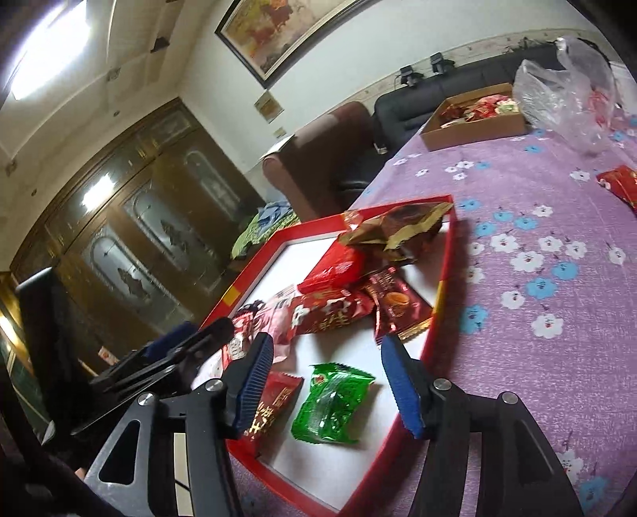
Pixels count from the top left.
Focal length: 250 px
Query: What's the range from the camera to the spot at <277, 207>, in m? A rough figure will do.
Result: approx. 2.10m
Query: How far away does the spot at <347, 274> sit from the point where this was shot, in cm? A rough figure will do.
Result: approx. 19cm
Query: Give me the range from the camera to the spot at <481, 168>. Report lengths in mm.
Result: approx. 246mm
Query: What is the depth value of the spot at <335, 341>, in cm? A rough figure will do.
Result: approx. 18cm
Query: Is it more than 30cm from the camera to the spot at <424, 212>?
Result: no
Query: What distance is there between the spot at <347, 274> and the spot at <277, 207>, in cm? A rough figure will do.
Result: approx. 204cm
